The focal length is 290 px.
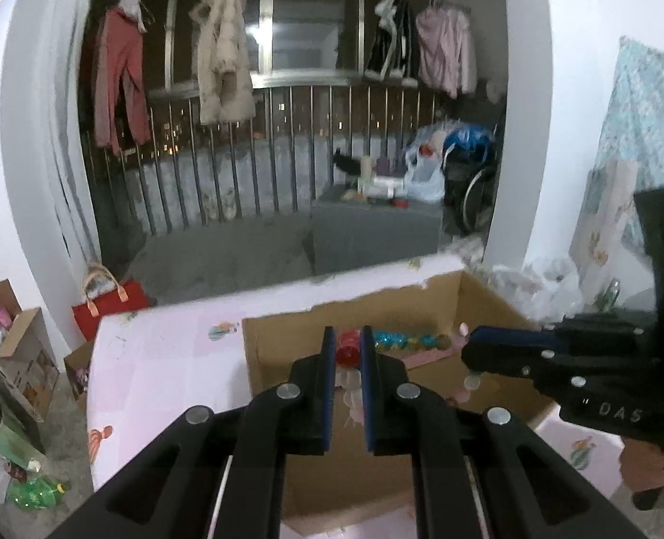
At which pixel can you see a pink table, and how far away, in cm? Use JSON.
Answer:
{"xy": [156, 356], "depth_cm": 39.3}

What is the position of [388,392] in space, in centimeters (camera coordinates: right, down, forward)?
(1.6, 3.6, 8.0)

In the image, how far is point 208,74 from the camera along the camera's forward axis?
1.11 metres

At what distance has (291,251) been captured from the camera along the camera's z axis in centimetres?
172.0

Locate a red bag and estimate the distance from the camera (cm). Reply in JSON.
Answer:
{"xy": [108, 304], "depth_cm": 90.6}

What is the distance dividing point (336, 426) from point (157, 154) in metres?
2.19

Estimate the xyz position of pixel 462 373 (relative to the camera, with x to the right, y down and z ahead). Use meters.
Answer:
(0.173, 0.141, 0.347)

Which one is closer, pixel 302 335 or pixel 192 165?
pixel 302 335

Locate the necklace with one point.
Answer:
[404,340]

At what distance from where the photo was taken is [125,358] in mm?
383

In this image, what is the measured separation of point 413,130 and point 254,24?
5.121 feet

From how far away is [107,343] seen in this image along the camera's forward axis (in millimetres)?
406

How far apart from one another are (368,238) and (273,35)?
5.915ft

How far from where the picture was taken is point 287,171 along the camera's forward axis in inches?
83.50

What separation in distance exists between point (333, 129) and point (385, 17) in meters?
0.95

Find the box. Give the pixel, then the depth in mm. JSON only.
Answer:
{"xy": [270, 366], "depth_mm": 334}

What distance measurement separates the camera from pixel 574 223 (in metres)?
1.19

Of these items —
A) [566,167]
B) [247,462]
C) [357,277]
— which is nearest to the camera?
[247,462]

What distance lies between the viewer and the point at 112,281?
972mm

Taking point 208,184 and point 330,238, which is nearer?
point 330,238

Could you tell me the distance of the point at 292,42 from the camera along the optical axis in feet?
5.66
